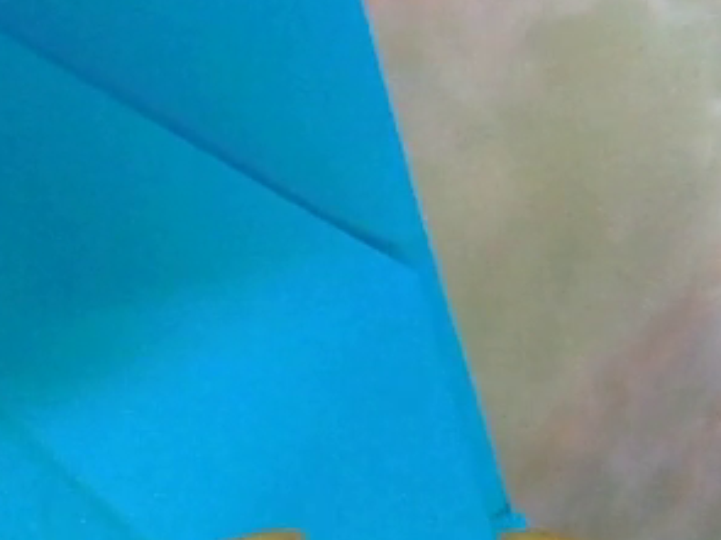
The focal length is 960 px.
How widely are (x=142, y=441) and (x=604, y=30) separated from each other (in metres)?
0.10

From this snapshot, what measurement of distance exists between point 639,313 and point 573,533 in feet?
0.14

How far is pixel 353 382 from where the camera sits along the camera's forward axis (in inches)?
5.67

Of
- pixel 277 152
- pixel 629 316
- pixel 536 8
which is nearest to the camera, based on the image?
pixel 277 152

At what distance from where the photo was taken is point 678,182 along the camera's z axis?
0.604ft

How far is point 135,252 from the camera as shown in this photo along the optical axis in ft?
0.40

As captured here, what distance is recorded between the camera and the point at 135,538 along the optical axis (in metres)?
0.13

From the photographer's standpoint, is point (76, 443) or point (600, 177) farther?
point (600, 177)

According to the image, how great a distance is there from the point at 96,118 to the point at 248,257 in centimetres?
2.8

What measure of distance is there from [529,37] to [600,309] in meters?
0.05

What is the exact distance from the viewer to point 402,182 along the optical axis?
0.14 m

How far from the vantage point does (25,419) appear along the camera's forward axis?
11.6 cm

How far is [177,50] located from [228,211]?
2.2 centimetres

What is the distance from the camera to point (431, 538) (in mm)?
159

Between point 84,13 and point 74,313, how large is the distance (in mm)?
36

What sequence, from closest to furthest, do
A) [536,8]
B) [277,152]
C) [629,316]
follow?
[277,152] < [536,8] < [629,316]

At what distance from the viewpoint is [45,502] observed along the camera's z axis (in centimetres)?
11.9

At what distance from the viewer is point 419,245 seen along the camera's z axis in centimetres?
14.8

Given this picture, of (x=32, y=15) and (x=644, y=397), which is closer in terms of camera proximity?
(x=32, y=15)

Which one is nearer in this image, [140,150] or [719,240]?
[140,150]

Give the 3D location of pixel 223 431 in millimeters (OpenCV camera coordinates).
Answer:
(-19, 22, 133)

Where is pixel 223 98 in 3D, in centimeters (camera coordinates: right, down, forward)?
(-1.8, -2.2, 12.4)

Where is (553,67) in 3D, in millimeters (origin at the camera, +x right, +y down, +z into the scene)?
(32, -34, 159)
